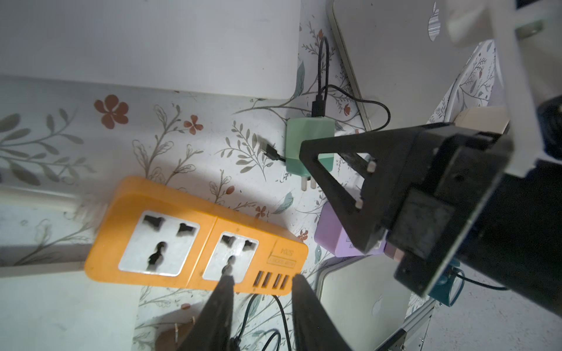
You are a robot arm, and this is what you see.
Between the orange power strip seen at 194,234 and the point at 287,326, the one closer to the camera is the orange power strip seen at 194,234.
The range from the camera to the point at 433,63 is 10 inches.
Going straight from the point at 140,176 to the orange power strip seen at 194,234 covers 2 inches.
